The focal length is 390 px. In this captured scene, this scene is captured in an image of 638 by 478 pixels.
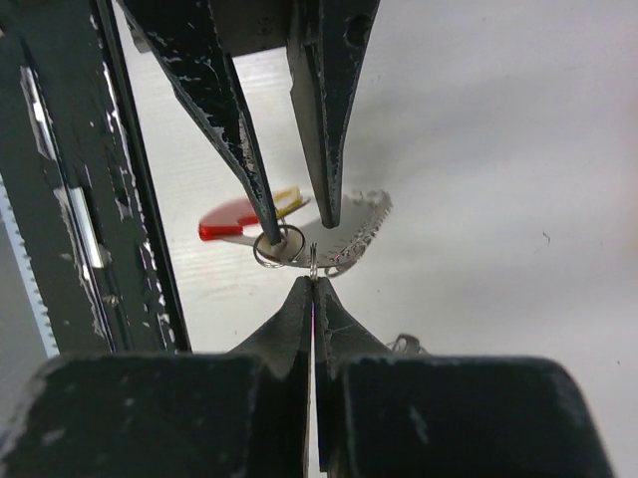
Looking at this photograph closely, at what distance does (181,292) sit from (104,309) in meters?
0.074

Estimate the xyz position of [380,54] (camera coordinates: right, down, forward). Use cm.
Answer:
(4.4, -13.5, 28.0)

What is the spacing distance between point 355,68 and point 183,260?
257 millimetres

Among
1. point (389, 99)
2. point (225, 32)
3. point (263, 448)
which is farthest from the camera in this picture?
point (389, 99)

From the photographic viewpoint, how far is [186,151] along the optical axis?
1.011ft

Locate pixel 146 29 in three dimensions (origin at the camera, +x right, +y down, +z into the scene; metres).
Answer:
(-0.040, -0.049, 0.089)

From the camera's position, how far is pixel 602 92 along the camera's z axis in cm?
27.3

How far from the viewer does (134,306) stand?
13.42 inches

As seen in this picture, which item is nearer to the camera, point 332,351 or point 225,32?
point 332,351

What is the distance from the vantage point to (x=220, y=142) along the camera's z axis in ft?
0.395

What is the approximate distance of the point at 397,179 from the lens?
0.299 meters

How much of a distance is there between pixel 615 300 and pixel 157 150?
0.384 m

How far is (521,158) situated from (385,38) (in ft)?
0.439

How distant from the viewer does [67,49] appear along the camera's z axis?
294mm

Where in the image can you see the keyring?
(300,242)

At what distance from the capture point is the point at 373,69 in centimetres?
28.2

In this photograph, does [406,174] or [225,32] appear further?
[406,174]

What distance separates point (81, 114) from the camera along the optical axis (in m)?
0.305
